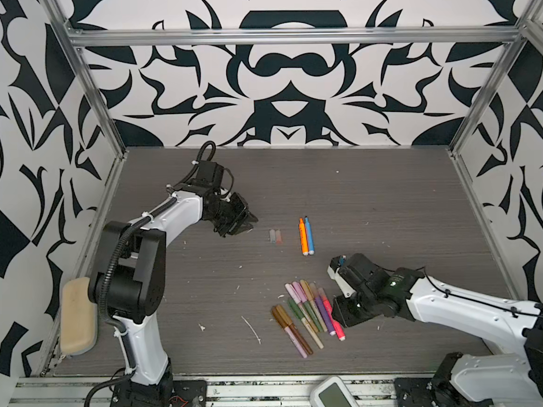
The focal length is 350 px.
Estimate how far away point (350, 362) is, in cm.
80.5
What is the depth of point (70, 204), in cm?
99.5
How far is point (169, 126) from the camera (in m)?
1.203
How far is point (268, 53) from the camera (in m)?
1.013
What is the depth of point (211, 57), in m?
1.019
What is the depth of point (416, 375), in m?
0.795
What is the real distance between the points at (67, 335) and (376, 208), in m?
0.865
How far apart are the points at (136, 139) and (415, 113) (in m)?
0.959
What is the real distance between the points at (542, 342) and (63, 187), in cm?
105.4
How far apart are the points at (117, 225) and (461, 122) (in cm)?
112.2
